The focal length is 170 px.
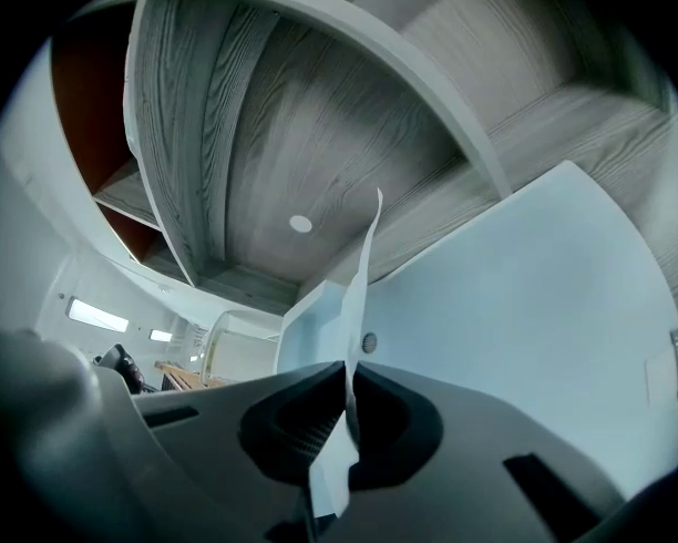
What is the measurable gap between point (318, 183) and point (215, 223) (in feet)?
0.931

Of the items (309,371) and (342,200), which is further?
(342,200)

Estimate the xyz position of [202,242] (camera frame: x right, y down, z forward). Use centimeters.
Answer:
(-37.6, -8.2, 38.5)

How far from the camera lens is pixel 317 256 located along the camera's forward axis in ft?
1.496

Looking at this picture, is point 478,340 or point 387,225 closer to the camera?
point 478,340

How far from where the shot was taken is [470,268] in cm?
12.7

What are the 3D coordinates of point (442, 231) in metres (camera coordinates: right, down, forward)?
(0.118, -0.047, 0.169)

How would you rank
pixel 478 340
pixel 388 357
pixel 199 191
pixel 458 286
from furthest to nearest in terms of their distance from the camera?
pixel 199 191
pixel 388 357
pixel 458 286
pixel 478 340

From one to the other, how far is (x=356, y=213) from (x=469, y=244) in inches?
8.60

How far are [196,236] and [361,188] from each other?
1.309ft

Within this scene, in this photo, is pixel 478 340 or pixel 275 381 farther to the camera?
pixel 478 340

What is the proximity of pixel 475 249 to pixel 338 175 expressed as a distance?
223 millimetres

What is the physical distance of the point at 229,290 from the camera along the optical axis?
50.0cm

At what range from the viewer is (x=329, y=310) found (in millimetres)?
293

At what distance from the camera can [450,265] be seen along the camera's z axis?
5.73 inches

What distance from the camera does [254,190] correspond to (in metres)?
0.288

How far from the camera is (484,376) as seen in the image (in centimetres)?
8.4

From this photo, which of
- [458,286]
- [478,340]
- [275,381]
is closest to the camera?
[275,381]

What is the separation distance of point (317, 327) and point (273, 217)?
0.258 m

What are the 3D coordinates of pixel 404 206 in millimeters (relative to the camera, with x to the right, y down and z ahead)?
(106, -105, 249)

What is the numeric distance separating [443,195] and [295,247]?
1.173ft

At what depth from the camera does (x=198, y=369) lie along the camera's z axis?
2.269 feet

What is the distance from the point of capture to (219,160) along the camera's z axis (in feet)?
0.714
